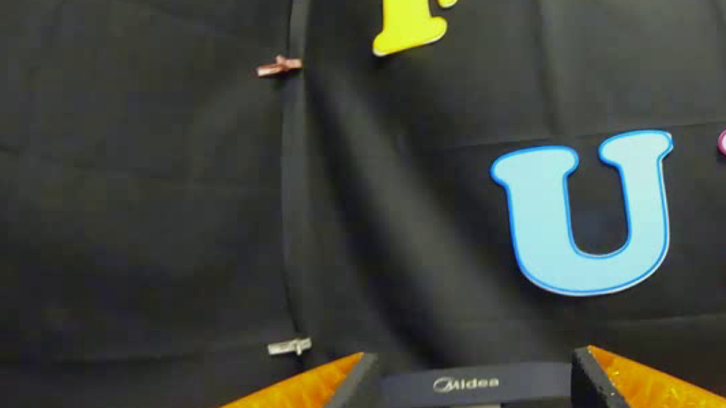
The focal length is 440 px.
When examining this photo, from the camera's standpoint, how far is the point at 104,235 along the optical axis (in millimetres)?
679

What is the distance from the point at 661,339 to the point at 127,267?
3.090ft

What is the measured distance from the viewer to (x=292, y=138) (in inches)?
41.36

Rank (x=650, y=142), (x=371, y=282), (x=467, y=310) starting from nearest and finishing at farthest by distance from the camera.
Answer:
(x=650, y=142) → (x=467, y=310) → (x=371, y=282)

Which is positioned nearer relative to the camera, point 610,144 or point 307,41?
point 610,144

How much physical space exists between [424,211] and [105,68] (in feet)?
2.375

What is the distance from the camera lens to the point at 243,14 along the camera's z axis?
987 millimetres

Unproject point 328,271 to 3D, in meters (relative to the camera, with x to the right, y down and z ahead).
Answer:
(-0.082, 0.174, 0.986)

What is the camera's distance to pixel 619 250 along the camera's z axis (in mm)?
644

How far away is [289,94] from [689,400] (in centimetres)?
109.9

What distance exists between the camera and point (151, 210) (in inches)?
30.00

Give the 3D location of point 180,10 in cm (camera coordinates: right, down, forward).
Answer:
(-44.4, -46.6, 83.9)

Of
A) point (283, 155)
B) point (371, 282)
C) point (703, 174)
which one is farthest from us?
point (283, 155)

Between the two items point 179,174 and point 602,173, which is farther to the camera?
point 179,174

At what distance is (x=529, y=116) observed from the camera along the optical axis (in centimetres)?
75.2

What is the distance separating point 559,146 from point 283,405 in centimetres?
73.4

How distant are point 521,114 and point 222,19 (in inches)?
29.25

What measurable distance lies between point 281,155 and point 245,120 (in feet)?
0.433

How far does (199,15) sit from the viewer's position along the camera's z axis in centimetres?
88.3

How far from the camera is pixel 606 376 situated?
106mm

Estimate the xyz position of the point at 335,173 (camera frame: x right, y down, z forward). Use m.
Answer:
(-0.064, -0.078, 1.007)

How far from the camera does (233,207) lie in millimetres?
912

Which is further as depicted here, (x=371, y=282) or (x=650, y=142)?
(x=371, y=282)
